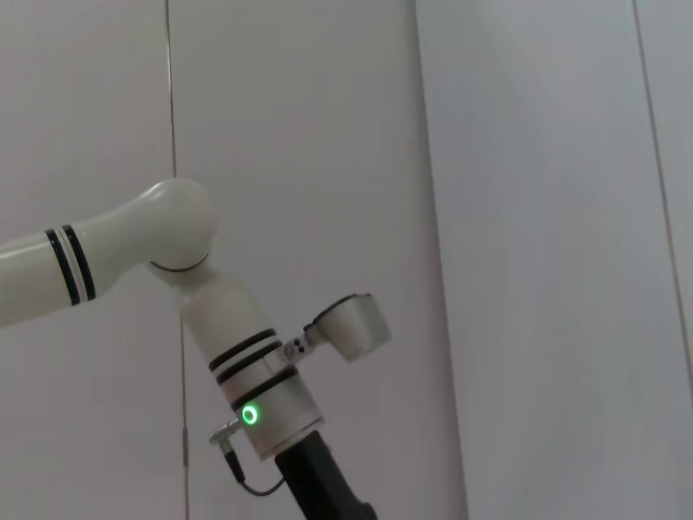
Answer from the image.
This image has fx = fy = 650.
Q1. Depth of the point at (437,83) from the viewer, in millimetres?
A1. 958 mm.

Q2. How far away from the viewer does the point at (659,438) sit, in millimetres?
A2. 585 mm.

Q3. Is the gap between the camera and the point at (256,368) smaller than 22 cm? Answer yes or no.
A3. No.

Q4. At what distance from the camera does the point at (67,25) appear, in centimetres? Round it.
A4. 88 cm.

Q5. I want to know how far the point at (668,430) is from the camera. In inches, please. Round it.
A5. 23 in.

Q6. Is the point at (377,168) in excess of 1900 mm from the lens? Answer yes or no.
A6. No.

